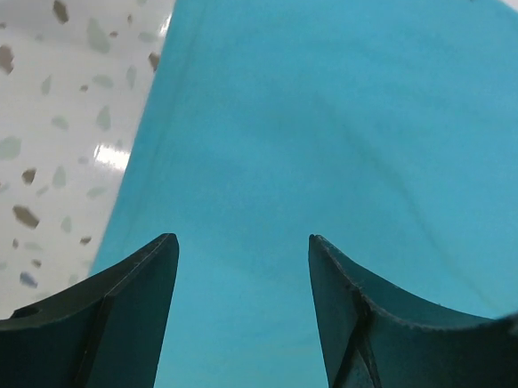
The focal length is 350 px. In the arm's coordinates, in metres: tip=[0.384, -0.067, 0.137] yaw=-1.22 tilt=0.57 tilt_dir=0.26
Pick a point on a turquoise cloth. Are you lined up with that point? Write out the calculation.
Turquoise cloth: pixel (353, 105)
Going straight down, the gripper lands at: (239, 172)
Error right in the picture ≈ 0.086 m
Error up in the picture ≈ 0.051 m
Picture right, in the arm's axes = (cos(yaw), sin(yaw)) = (cos(-1.22), sin(-1.22)) = (0.344, -0.939)
Picture up, in the arm's axes = (-sin(yaw), cos(yaw)) = (0.939, 0.344)
Move = error right * picture right + error up * picture up = 0.086 * (0.344, -0.939) + 0.051 * (0.939, 0.344) = (0.077, -0.063) m
Goal = tip + move = (0.384, -0.067) + (0.077, -0.063) = (0.461, -0.130) m
Distance to move = sqrt(0.077^2 + (-0.063)^2) = 0.099 m
Lined up (within 0.02 m)? 0.099 >= 0.02, so no
